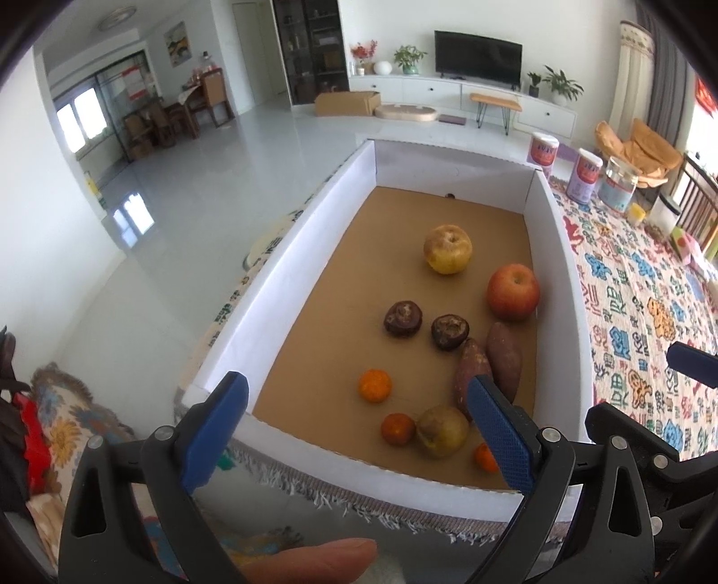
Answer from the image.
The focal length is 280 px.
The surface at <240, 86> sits 298.4 cm from the camera.
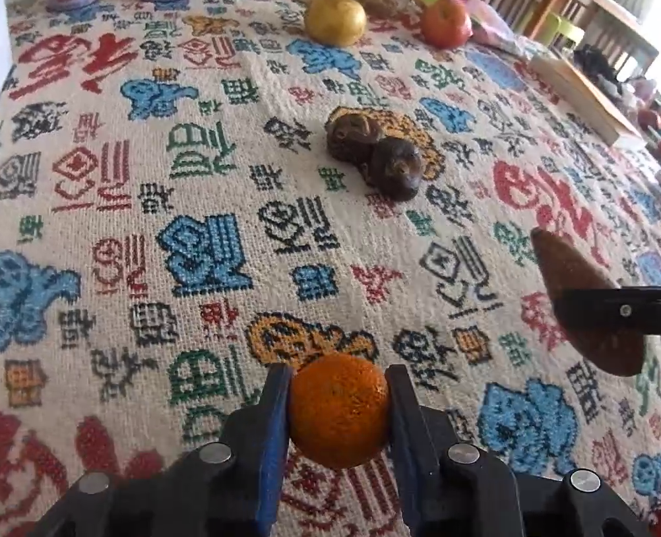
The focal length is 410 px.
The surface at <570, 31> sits 161.7 cm from the camera.
